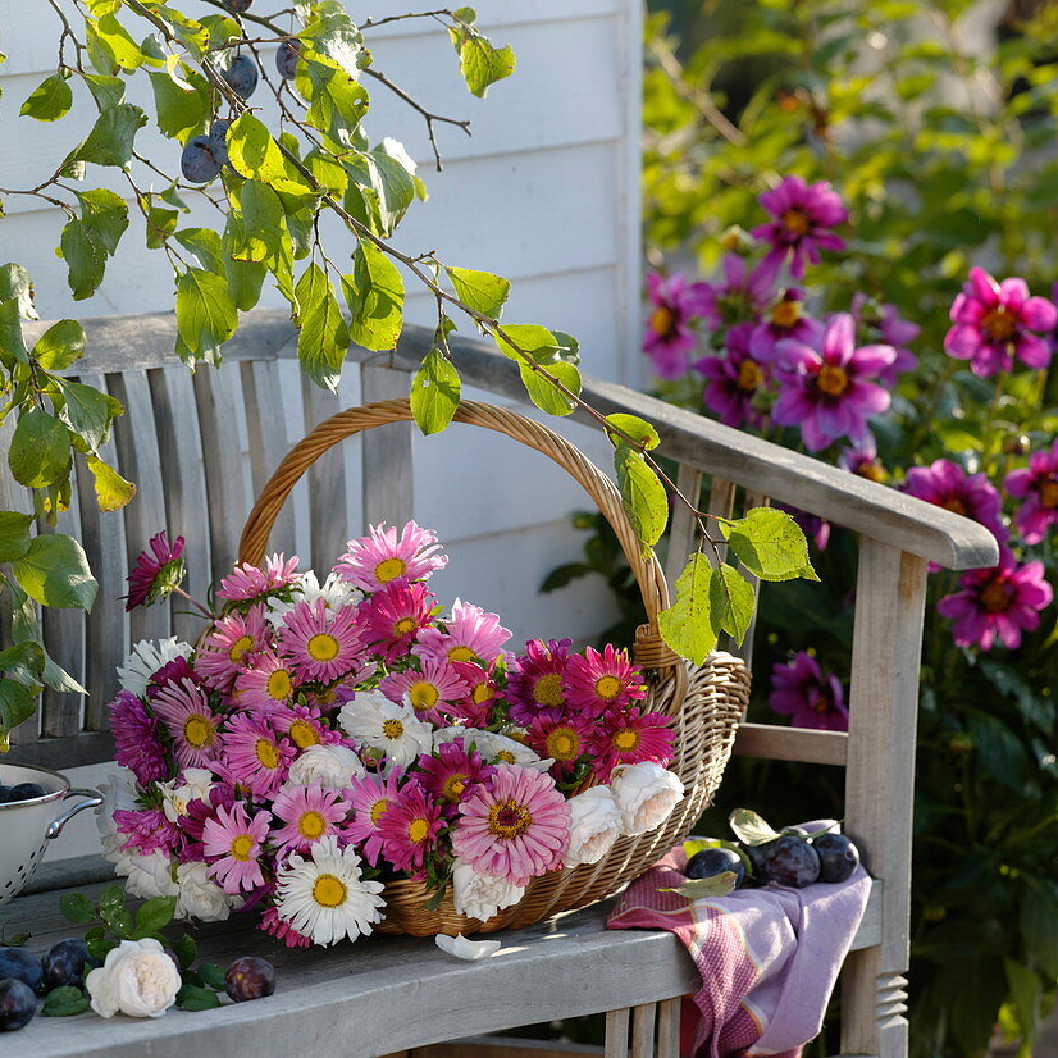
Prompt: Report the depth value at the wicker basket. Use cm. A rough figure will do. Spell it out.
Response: one hundred eighty-nine centimetres

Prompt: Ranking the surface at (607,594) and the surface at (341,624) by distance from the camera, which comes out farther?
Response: the surface at (607,594)

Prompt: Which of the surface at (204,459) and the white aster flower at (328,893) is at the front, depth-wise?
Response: the white aster flower at (328,893)

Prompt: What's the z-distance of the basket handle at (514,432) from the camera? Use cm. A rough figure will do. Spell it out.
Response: one hundred eighty-eight centimetres

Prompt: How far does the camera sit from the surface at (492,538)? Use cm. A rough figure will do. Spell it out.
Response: two hundred fifty-eight centimetres

